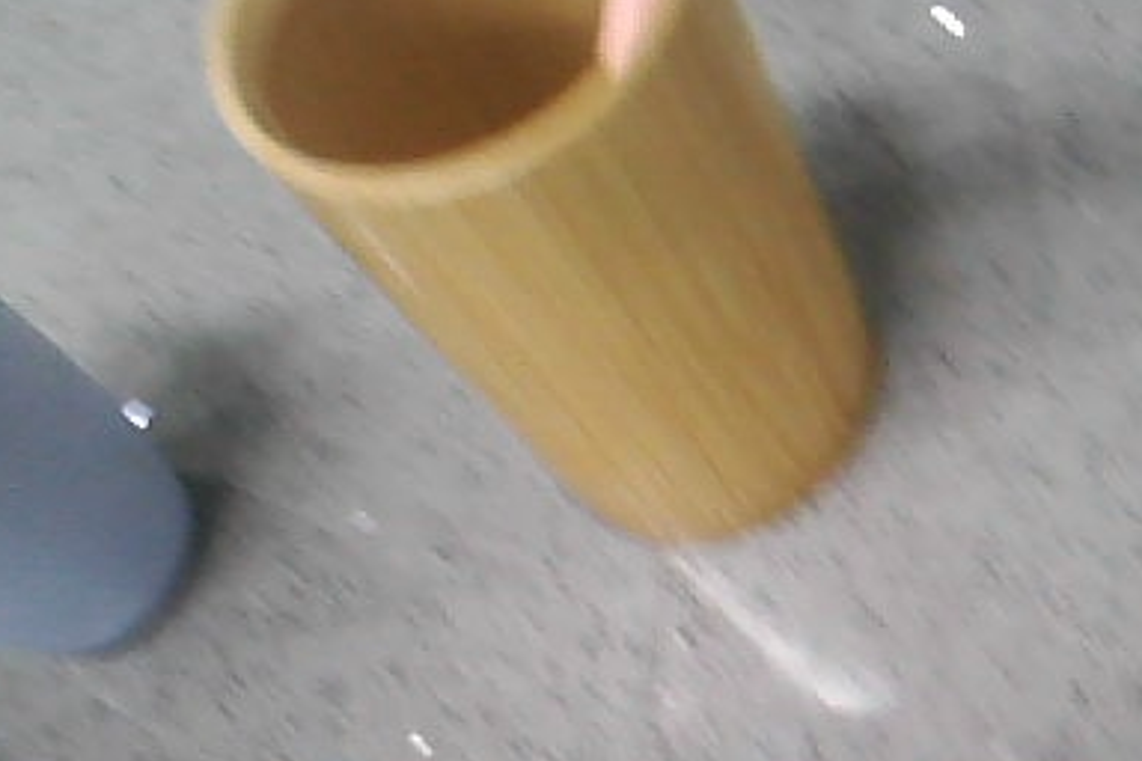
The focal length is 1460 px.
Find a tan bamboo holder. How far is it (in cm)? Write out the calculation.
Position in the image: (614, 248)
Endpoints: (411, 315), (735, 9)
Apparent size = sqrt((735 - 411)^2 + (315 - 9)^2) = 446 px
Real size ≈ 7.3 cm
Distance from the camera = focal length * real size / apparent size = 1460 * 7.3 / 446 = 23.9 cm
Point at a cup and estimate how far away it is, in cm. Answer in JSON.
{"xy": [1, 509], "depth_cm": 30.0}
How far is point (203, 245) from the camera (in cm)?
41.1
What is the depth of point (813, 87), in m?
0.371
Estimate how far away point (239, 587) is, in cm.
35.6
